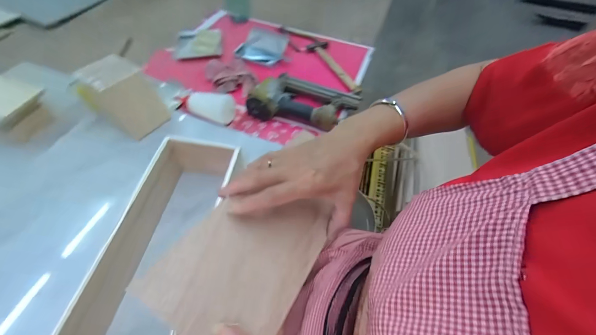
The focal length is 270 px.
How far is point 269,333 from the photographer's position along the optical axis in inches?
9.34

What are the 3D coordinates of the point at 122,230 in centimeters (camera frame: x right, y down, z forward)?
(-27.6, 9.9, 41.8)

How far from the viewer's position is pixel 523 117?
0.26 meters

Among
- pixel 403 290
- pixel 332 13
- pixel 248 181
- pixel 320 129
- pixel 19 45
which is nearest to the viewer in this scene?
pixel 403 290

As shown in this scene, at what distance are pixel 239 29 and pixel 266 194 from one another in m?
0.80

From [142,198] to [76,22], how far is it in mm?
758

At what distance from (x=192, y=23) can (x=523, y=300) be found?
1.83 meters

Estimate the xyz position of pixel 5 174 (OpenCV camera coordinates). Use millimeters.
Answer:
(-509, 13, 462)

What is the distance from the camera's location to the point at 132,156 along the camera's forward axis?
1.625 ft

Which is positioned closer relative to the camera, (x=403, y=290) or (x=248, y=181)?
(x=403, y=290)

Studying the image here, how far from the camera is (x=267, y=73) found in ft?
2.45

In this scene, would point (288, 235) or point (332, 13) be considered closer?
point (288, 235)

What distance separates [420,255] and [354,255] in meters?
0.24

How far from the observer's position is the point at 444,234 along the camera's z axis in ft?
0.71

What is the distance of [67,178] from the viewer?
47.9 centimetres

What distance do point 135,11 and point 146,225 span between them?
77.0cm

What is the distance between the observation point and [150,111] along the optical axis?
543 mm

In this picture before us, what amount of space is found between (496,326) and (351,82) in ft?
2.08

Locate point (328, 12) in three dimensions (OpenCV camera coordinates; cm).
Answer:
(14.6, -73.7, 125.9)

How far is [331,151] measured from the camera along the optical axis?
310mm

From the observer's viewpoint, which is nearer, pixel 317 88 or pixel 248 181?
pixel 248 181

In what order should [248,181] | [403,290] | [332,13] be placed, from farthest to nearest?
[332,13] → [248,181] → [403,290]

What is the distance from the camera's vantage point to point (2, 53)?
29.91 inches
